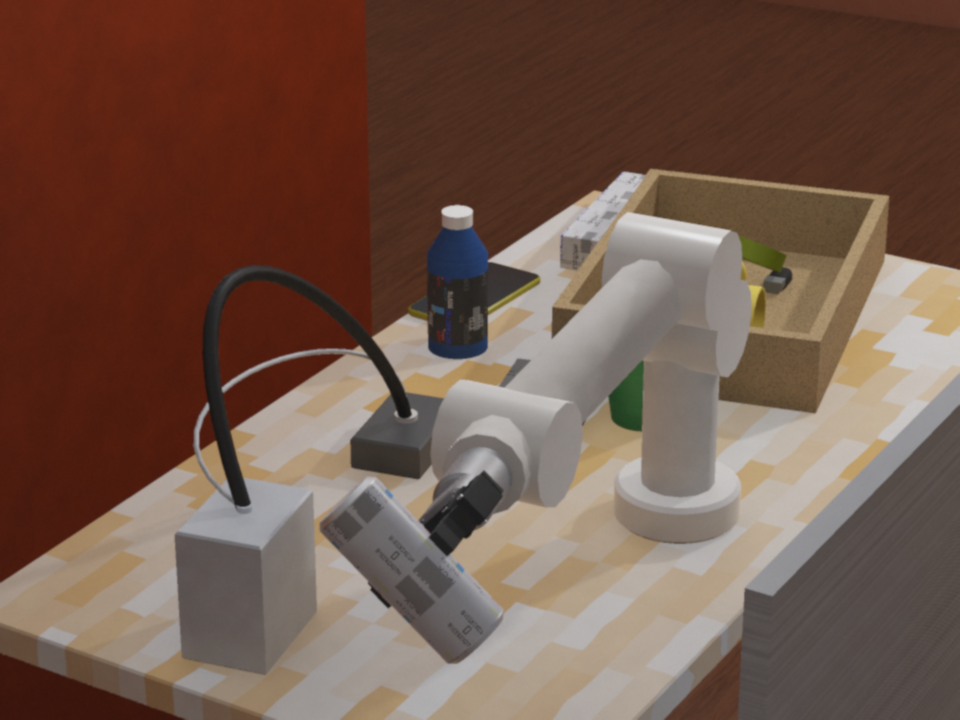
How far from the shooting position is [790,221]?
2762mm

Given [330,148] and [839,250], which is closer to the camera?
[839,250]

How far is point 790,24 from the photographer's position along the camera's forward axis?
19.764 feet

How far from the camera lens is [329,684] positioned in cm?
201.3

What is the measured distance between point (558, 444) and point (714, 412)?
0.266m

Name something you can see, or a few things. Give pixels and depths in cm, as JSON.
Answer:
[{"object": "bottle", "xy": [457, 288], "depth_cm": 251.0}]

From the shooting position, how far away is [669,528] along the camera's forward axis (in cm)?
220.2

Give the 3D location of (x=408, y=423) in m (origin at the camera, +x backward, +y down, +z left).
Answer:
(-2.347, 0.058, 0.065)

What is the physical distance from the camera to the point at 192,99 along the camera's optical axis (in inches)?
109.32

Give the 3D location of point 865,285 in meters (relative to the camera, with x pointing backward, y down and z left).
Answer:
(-2.645, -0.076, -0.395)

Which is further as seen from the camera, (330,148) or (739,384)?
(330,148)

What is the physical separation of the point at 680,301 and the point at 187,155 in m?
0.867

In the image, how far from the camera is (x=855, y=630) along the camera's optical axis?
1.825m

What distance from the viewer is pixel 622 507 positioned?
7.304ft

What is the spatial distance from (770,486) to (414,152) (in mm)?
3044

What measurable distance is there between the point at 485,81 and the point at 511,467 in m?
3.803

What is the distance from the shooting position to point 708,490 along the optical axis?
222.5 cm

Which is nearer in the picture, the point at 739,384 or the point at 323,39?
the point at 739,384
